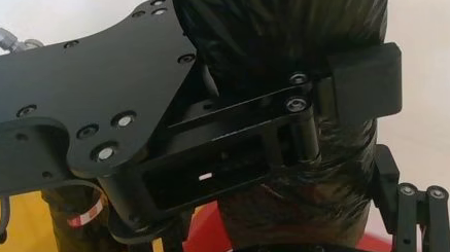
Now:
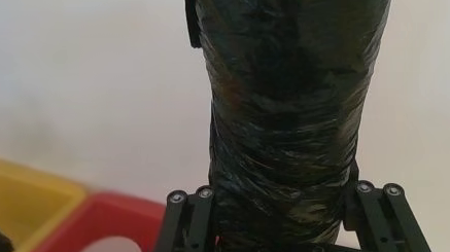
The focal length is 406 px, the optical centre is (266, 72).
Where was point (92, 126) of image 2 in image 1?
hidden
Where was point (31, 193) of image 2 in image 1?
hidden
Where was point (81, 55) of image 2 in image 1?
hidden
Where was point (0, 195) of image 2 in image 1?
hidden
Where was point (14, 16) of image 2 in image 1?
hidden
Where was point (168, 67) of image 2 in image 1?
hidden
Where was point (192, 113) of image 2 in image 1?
hidden
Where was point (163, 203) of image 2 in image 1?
hidden
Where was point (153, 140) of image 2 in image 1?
hidden
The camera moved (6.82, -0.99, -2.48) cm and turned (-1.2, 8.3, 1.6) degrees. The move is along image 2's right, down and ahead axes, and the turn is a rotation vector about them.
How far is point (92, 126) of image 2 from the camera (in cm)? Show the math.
Match in image 1: hidden, so can't triangulate
Estimated depth: about 35.0 cm
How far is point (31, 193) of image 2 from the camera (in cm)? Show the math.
Match in image 1: hidden, so can't triangulate
Estimated depth: about 38.1 cm
